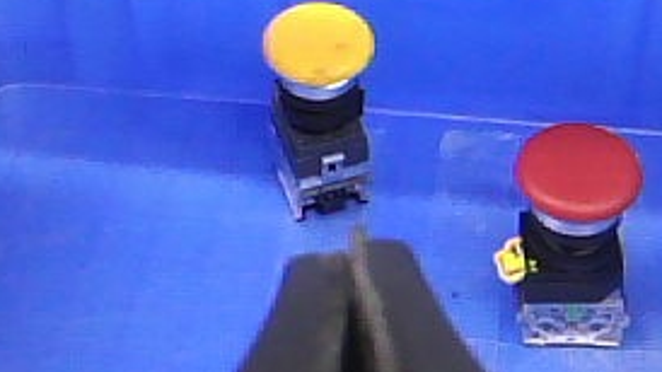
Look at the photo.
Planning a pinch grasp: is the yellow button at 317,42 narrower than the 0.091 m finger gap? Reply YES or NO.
YES
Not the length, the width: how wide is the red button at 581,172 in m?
around 0.038 m
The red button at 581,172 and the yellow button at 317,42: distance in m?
around 0.102 m
